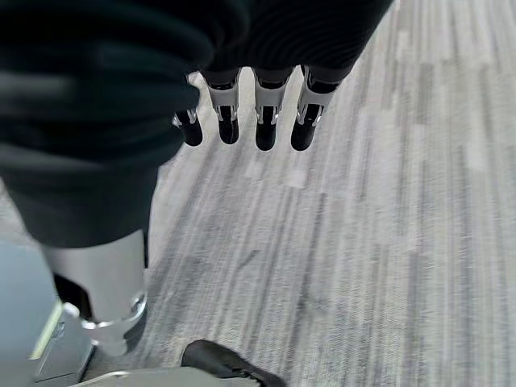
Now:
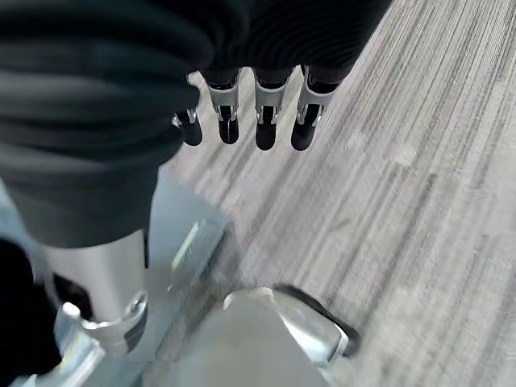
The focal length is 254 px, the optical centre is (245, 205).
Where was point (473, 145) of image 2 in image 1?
[352, 162]
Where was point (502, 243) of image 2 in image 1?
[395, 249]
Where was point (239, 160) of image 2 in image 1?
hidden
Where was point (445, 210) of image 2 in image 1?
[340, 225]
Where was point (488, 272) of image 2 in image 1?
[389, 279]
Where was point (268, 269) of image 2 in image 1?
[178, 326]
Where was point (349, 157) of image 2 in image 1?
[248, 188]
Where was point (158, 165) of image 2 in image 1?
on the gripper
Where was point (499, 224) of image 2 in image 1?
[388, 231]
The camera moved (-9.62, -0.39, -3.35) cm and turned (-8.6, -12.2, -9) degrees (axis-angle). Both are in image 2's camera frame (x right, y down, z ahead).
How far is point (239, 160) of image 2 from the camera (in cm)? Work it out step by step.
Same point in image 1: hidden, so can't triangulate
Depth ≈ 65.0 cm
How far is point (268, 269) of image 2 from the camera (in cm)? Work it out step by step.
Same point in image 1: (178, 326)
Lens distortion: small
Corrected for the turn = (178, 326) rotated by (8.6, 12.2, 9) degrees = (222, 272)
Disparity in x = 222 − 268 = -46 px
Pixels from centre = 222 − 245 = -23 px
Depth = (focal length × move right − pixels from centre × move ahead) ÷ disparity = (254 × (-9.62) − (-23) × (-3.35)) ÷ (-46) = (-2443.48 − 77.05) ÷ (-46) = -2520.53 ÷ (-46) = 54.8 cm
